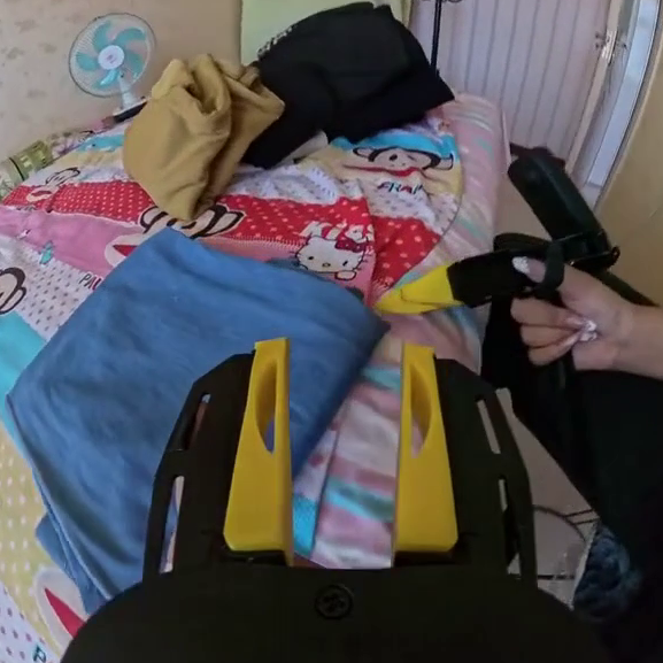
Can you see whether pixel column 393, row 217 or pixel column 223, row 274 is farther from the camera?
A: pixel column 223, row 274
B: pixel column 393, row 217
B
What distance is there between pixel column 521, row 129 and pixel column 223, row 274?
A: 615.5 cm
B: 62.9 cm
C: 287.8 cm
D: 134.6 cm
C
Please report the distance between the lens and pixel column 521, row 129.
A: 1845.0 cm
B: 890.6 cm
C: 429.9 cm
D: 207.5 cm
D
